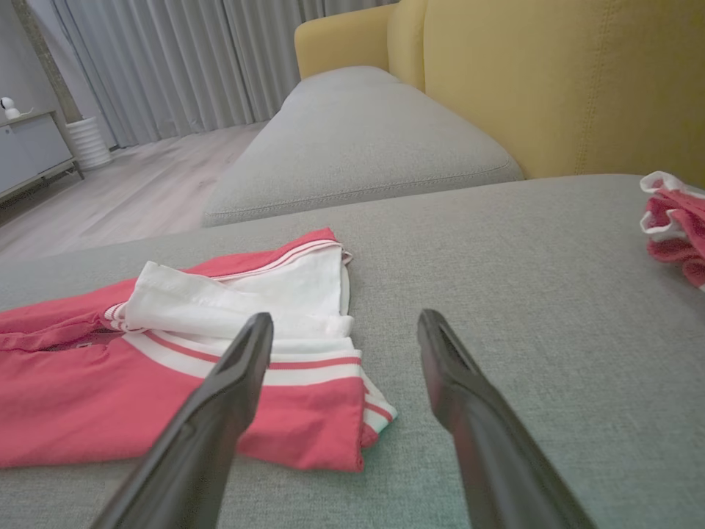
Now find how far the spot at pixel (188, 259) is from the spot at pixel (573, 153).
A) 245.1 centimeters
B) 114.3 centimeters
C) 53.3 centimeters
C
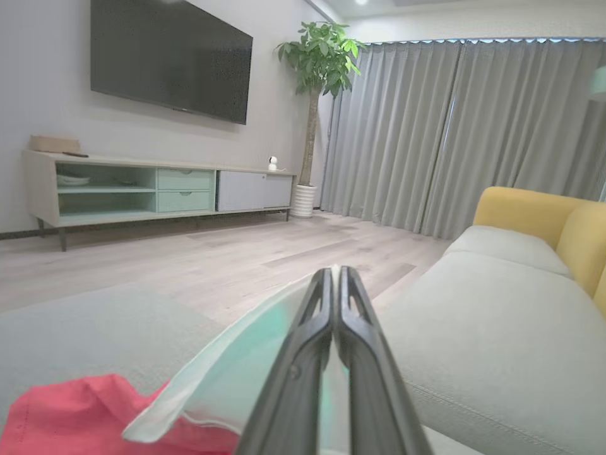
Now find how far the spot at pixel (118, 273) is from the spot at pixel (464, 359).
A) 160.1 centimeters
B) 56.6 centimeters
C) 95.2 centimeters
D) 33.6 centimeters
A
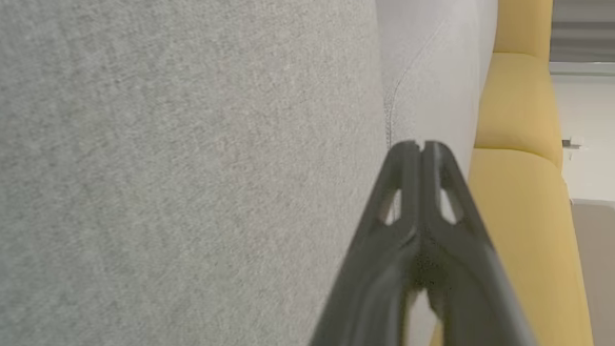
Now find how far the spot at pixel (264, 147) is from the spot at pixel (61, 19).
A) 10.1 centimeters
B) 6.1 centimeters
A
